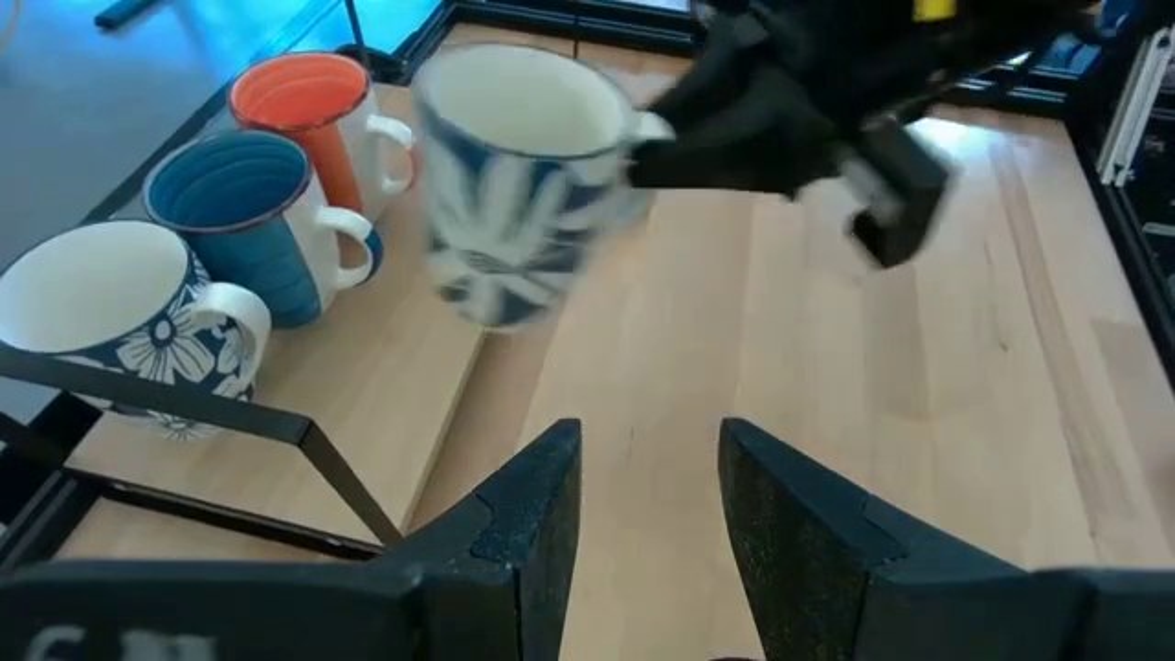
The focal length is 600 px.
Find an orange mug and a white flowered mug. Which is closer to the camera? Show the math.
Orange mug: at (300, 98), depth ≈ 39.9 cm
White flowered mug: at (533, 125), depth ≈ 25.8 cm
Depths: 25.8 < 39.9
Answer: white flowered mug
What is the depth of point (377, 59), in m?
0.601
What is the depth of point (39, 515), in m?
0.349
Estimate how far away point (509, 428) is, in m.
0.408
